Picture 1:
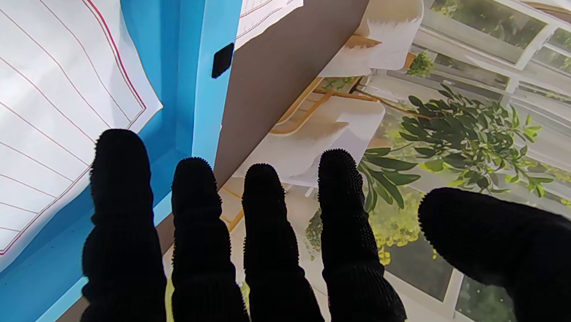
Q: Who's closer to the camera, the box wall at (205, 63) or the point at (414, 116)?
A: box wall at (205, 63)
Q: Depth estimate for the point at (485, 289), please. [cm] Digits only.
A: 54
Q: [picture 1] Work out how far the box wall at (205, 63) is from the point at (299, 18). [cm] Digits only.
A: 32
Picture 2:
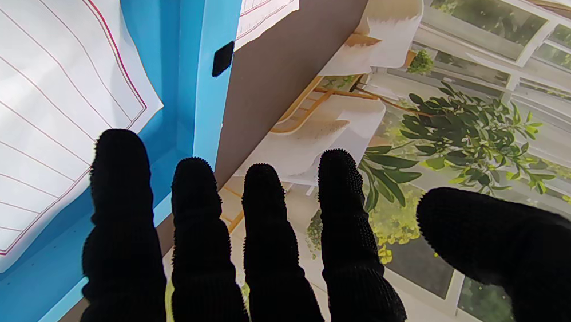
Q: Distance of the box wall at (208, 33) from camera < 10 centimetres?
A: no
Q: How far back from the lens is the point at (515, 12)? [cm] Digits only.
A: 82
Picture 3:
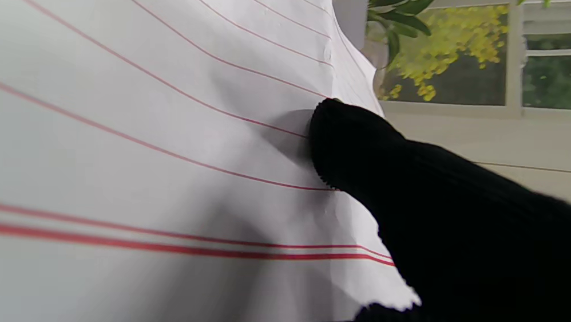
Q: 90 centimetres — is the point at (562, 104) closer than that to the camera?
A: yes
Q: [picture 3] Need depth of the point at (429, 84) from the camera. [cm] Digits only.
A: 50
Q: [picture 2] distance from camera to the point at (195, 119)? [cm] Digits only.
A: 26
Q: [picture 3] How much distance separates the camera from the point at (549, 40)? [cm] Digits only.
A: 46
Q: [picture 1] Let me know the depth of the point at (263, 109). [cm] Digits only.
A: 59
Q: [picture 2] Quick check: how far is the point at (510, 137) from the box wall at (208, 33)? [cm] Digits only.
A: 73
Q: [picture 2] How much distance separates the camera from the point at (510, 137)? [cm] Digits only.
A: 70
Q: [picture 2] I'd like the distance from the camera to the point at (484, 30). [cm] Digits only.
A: 86
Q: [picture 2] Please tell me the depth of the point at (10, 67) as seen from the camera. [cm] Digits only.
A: 14
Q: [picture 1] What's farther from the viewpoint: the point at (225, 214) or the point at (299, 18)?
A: point at (225, 214)
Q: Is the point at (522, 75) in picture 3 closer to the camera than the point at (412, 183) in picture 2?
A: yes
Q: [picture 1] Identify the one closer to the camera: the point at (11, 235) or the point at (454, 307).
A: point at (11, 235)
